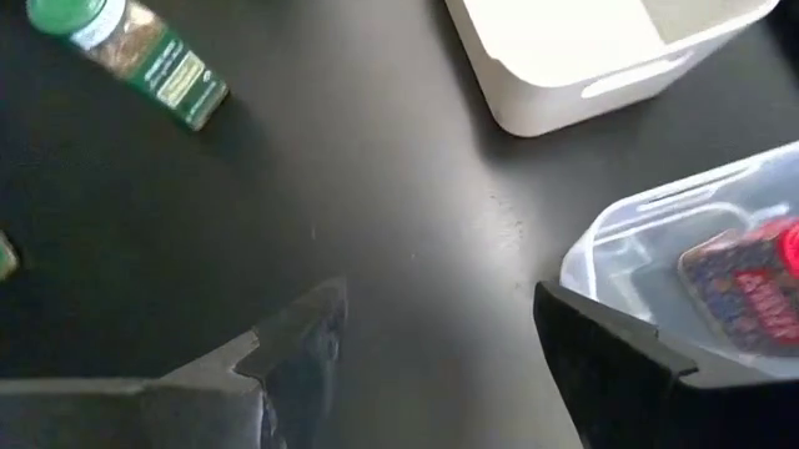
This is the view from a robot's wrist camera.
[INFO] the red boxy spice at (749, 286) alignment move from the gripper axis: right: 157 mm / down: 40 mm
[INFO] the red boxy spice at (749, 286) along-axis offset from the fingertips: 79 mm
